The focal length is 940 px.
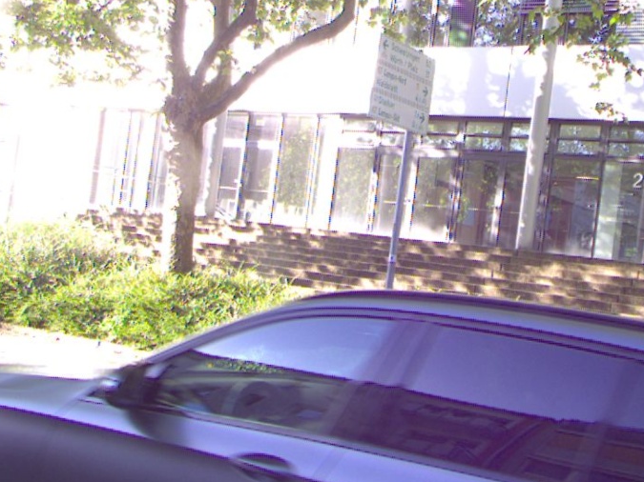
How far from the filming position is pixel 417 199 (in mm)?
29057

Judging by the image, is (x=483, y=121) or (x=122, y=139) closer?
(x=483, y=121)

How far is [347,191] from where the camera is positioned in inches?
1042

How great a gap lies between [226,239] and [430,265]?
5.28 meters

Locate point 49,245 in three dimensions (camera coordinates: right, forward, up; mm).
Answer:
(-3652, 12974, -65)

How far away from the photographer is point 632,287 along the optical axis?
15920 mm

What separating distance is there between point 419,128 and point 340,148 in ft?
54.7

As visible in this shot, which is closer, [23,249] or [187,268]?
[187,268]

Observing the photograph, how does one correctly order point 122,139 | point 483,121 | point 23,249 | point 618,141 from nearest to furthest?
point 23,249 < point 618,141 < point 483,121 < point 122,139

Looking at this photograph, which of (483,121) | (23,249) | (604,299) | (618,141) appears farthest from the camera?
(483,121)

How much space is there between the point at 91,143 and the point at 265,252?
13.6m

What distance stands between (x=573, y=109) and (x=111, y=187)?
16434 millimetres

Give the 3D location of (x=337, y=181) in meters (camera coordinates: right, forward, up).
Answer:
(0.47, 26.07, 1.58)

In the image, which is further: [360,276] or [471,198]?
[471,198]

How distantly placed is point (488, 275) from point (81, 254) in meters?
7.42

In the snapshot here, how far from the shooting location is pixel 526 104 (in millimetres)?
22582

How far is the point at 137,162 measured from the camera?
3044cm

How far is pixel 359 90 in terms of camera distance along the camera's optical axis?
83.4 feet

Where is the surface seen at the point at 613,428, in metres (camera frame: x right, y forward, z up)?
(1.01, 3.19, -0.62)

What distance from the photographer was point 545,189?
880 inches

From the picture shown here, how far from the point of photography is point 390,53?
8.78 meters

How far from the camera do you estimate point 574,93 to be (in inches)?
862

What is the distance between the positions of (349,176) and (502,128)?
5225mm
